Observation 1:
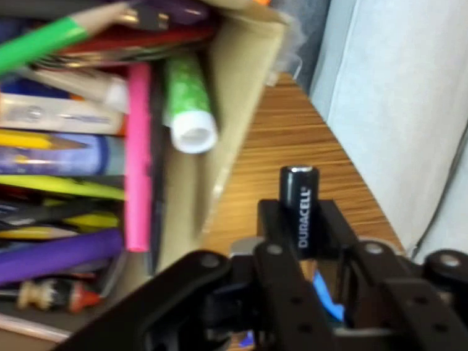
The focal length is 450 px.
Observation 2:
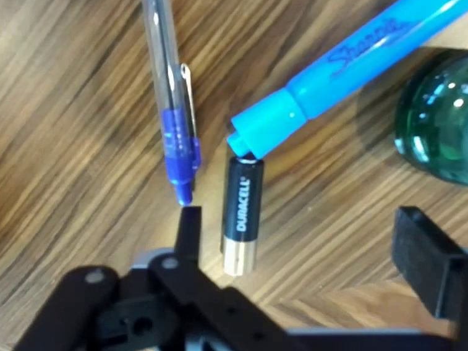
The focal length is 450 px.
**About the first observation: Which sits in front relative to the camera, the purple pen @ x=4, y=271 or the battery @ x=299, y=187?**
the battery

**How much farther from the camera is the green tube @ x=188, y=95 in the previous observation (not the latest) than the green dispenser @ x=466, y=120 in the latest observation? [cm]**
4.8 cm

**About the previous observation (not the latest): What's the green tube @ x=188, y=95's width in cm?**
~2.1 cm

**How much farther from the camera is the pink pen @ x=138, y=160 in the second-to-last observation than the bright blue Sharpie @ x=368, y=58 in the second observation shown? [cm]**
4.9 cm

